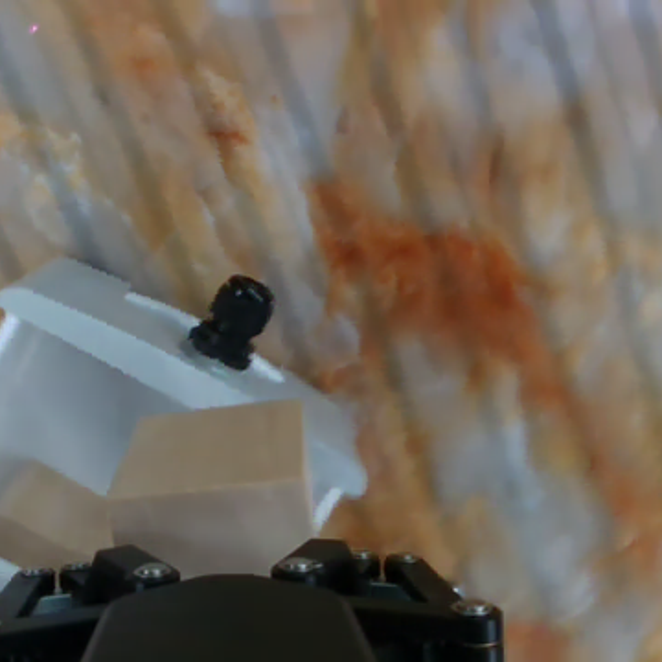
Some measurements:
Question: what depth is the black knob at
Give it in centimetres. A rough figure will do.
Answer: 34

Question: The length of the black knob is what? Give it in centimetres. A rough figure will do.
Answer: 4

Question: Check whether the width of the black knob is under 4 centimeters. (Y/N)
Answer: Y.

